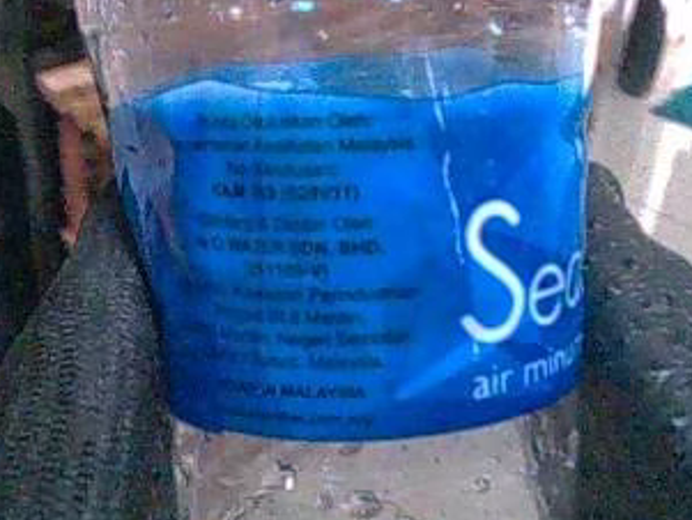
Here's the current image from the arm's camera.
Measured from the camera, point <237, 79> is 67 millimetres away.
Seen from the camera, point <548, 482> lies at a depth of 79 millimetres.
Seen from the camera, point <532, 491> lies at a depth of 79 millimetres.
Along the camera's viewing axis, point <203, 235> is 70 millimetres out.
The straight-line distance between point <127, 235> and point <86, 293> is 7 millimetres.
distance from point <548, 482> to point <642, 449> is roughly 11 millimetres
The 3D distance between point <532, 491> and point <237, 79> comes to 40 millimetres.
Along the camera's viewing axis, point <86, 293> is 76 millimetres out.
